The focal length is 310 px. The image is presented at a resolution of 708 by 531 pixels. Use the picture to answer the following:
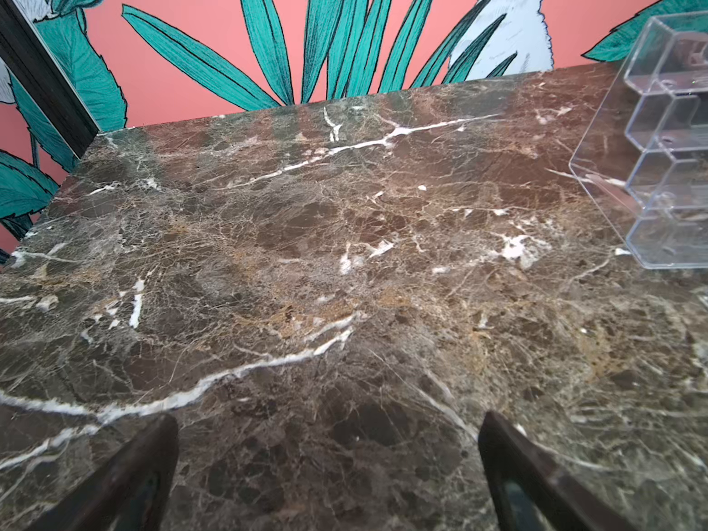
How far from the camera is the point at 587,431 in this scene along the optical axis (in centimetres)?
15.7

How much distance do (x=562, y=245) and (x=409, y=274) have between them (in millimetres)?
106

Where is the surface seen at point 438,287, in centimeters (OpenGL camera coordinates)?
(5.3, -1.3, -20.5)

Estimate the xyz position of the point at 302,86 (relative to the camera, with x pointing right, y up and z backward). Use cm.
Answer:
(-6.7, 21.4, -37.9)

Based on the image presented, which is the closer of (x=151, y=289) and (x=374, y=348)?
(x=374, y=348)

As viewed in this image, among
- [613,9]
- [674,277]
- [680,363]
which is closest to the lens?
[680,363]

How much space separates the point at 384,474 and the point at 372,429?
18 millimetres

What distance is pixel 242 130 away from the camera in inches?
12.93

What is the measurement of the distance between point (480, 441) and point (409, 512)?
63mm

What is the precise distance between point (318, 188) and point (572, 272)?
19.2 cm

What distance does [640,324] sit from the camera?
188 mm

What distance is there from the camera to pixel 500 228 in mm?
233

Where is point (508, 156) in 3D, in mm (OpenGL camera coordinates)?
(135, 91, -282)

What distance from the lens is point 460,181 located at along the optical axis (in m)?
0.265

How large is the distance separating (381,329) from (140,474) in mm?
135

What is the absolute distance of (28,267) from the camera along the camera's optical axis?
22.3 cm

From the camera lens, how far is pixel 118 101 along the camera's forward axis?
34.9 centimetres

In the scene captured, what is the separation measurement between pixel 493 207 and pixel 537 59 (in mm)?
289

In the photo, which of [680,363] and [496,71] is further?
[496,71]

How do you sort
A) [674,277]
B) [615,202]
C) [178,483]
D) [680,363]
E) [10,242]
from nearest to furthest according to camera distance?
1. [178,483]
2. [680,363]
3. [674,277]
4. [615,202]
5. [10,242]

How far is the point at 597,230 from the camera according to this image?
230mm

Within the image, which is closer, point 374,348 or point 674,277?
point 374,348

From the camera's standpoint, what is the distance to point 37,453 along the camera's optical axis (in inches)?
5.89
